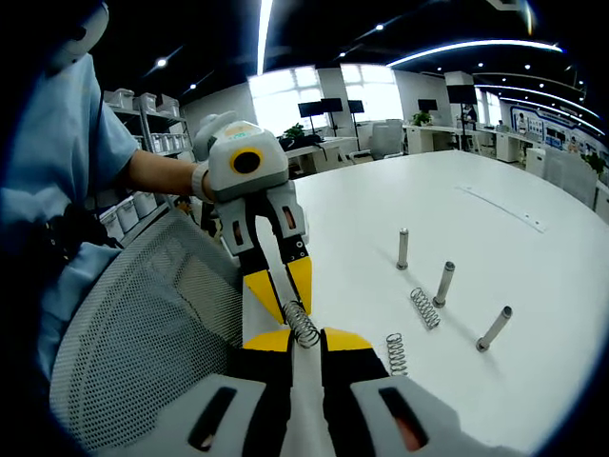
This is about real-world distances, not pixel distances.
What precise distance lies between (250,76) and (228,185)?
491.0cm

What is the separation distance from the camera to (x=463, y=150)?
248.6 cm

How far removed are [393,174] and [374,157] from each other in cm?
172.2

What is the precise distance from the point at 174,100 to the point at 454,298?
373.0cm

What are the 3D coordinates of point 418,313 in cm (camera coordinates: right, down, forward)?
(12.4, 8.8, 19.1)

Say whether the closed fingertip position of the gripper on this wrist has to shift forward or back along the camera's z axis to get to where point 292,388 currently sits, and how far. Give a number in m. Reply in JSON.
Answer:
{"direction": "forward", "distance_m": 0.025}

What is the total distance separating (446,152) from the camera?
0.83 m

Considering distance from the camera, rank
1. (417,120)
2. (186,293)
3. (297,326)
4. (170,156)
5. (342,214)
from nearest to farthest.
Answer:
(297,326), (186,293), (342,214), (170,156), (417,120)

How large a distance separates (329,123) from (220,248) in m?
4.56

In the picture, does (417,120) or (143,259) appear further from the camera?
(417,120)

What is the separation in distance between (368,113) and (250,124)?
16.827 feet

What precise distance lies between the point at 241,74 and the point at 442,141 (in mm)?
4537

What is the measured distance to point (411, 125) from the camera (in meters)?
3.30

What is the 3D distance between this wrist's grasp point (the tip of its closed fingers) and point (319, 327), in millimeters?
95

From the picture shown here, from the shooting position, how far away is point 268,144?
0.15 metres

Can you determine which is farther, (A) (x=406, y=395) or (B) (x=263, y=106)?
(B) (x=263, y=106)

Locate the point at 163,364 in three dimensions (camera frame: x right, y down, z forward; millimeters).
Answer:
(-161, 143, 144)

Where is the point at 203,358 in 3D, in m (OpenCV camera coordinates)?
(-0.135, 0.157, 0.196)

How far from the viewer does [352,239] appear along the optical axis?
34.8 centimetres

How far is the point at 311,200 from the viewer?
0.55m

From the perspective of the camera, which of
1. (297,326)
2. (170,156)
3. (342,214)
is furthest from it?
(170,156)

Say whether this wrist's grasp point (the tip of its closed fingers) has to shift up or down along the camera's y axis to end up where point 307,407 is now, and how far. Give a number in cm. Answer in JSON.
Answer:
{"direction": "down", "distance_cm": 9.2}

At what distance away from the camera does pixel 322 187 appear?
0.63 meters

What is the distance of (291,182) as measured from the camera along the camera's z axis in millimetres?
205

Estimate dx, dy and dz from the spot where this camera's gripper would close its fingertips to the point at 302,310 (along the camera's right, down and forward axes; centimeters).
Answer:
(-0.9, -0.2, 2.6)

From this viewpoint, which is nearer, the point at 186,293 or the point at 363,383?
the point at 363,383

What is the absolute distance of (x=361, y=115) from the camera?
412.4 centimetres
